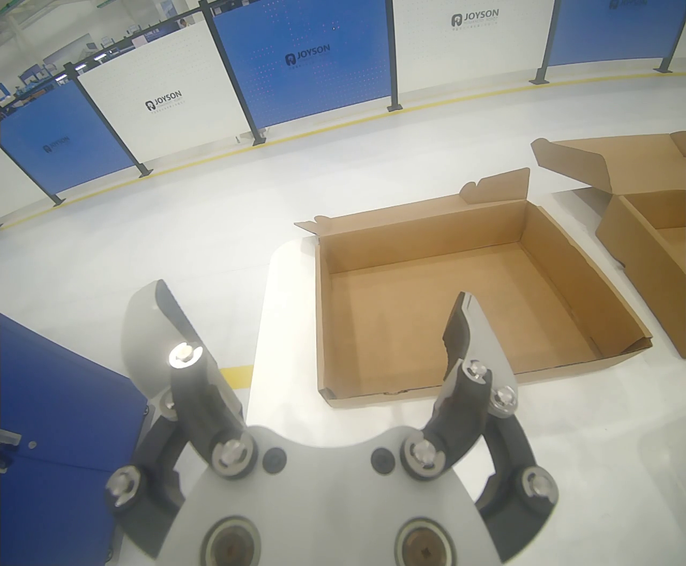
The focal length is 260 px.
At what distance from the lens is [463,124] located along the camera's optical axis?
2099 mm

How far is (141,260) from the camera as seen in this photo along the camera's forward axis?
182.3 cm

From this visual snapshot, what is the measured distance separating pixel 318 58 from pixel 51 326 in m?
2.96

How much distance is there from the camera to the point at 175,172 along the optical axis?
9.060ft

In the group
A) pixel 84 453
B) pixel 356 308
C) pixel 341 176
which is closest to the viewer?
pixel 356 308

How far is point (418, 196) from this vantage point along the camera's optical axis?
1.63 m

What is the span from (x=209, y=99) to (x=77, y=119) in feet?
4.64

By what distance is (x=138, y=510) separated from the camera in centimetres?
6.1

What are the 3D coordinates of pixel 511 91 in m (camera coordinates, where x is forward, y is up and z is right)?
(2.368, 1.888, 1.759)

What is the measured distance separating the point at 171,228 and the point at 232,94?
1.50m

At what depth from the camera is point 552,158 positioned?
1.467 ft

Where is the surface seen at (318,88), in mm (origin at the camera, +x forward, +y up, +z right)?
(2426, 1895, -137)

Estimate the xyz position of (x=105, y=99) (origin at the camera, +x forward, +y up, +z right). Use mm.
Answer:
(2306, 1804, -2227)

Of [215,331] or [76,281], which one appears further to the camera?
[76,281]

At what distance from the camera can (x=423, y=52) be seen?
2.20 meters

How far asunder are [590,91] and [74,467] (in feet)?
13.93

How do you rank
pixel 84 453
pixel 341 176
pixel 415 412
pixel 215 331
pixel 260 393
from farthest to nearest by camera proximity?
pixel 341 176 → pixel 215 331 → pixel 84 453 → pixel 260 393 → pixel 415 412

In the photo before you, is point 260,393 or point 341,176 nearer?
point 260,393

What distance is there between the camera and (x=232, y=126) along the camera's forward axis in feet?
8.79

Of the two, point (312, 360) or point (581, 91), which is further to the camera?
point (581, 91)

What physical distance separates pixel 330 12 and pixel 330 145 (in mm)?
1014

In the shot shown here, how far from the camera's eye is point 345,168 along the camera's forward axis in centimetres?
202.9

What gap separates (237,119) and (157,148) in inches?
39.15
